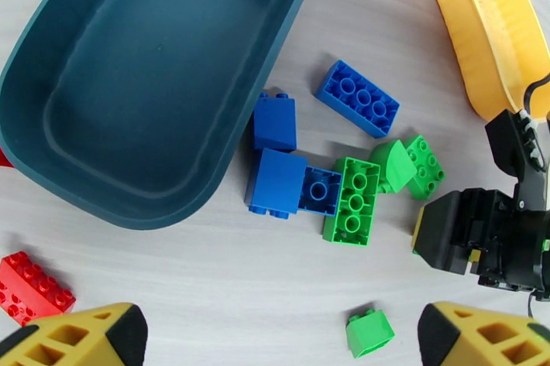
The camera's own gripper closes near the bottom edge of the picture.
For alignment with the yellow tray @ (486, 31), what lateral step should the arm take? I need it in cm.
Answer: 20.6 centimeters to the right, approximately.
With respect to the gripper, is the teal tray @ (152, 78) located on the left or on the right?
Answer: Left!
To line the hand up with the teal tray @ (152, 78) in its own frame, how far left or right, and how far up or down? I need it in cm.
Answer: Shift 9.0 centimeters to the left and 4.5 centimeters up.
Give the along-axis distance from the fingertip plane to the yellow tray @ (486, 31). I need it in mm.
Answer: Roughly 214 millimeters.
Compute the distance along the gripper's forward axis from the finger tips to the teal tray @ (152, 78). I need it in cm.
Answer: About 17.6 centimeters along the axis.
